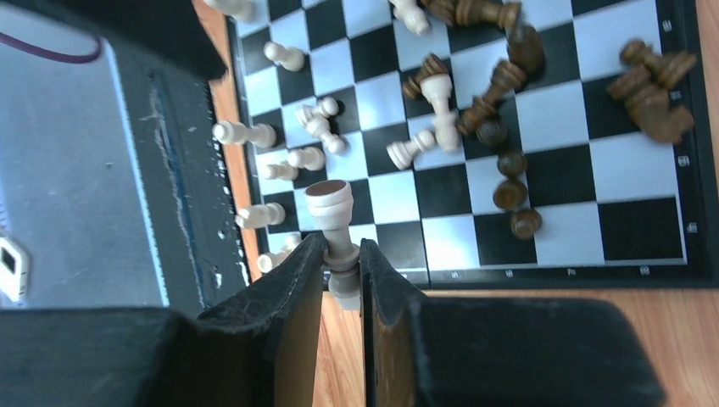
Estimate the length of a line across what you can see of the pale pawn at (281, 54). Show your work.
True size ≈ 2.9 cm
Edges: (264, 49), (303, 62)
Size in the image = √((303 − 264)² + (62 − 49)²) = 41 px
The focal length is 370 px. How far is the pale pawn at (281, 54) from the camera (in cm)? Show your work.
Distance from the camera = focal length × true size / size in the image = 370 × 2.9 / 41 = 26.2 cm
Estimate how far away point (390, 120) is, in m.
0.23
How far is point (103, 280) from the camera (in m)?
0.44
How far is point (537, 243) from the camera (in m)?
0.20
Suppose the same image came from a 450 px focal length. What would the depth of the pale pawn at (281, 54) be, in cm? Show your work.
Distance from the camera = focal length × true size / size in the image = 450 × 2.9 / 41 = 31.8 cm
